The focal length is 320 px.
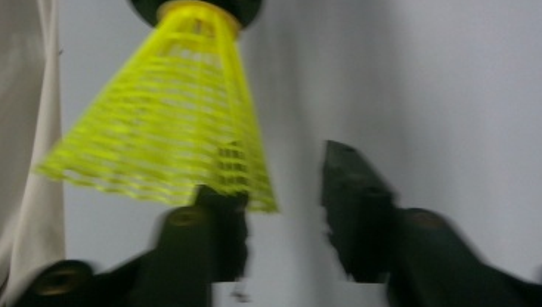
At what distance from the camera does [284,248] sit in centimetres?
18.8

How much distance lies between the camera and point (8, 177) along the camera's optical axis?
0.199 m

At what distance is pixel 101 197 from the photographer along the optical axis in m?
0.190

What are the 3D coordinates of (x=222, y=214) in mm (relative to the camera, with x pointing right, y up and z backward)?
(-12, -15, -76)

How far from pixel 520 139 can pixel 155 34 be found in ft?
0.682

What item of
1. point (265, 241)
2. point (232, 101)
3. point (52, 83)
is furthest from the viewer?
point (52, 83)

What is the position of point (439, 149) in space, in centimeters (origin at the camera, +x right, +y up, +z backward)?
(9.9, 0.2, -19.3)

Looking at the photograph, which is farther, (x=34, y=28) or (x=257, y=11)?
(x=34, y=28)

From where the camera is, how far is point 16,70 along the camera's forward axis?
0.196m

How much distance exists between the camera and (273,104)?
0.195 metres

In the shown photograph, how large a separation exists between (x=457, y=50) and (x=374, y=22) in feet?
0.172

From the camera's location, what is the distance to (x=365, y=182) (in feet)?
0.264

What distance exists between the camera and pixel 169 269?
0.185 feet

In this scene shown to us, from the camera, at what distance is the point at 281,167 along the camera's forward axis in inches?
7.54

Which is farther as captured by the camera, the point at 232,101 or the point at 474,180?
the point at 474,180

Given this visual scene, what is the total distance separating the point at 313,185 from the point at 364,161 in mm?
100

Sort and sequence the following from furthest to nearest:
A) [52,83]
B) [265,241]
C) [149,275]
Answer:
[52,83]
[265,241]
[149,275]

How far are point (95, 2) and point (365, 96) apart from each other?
18.2cm

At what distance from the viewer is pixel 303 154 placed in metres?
0.193

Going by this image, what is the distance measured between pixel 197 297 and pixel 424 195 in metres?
0.173

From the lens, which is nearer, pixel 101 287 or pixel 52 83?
pixel 101 287

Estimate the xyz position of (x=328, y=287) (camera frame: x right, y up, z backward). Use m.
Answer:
(0.033, -0.076, -0.186)

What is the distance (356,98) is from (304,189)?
63 millimetres
